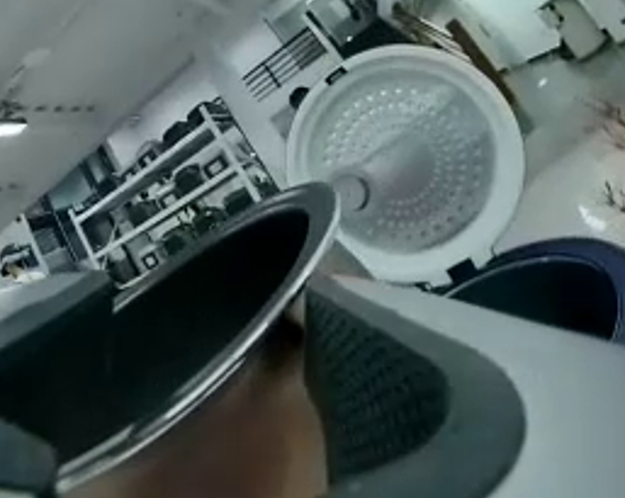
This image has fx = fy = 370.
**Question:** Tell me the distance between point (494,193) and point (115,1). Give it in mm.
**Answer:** 2689

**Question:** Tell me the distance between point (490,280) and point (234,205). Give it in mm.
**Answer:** 2735

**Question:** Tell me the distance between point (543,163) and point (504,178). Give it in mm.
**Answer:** 3091

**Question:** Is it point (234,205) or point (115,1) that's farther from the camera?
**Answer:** point (234,205)

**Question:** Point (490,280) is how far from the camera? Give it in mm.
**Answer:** 400

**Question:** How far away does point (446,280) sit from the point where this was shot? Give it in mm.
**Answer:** 439

